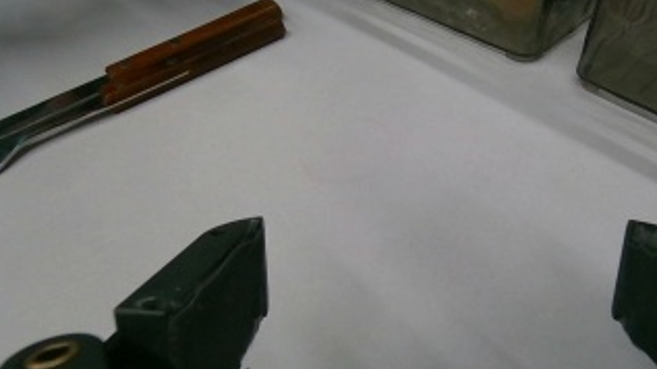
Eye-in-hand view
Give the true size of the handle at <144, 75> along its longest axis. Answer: 9.8 cm.
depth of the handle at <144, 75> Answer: 22.4 cm.
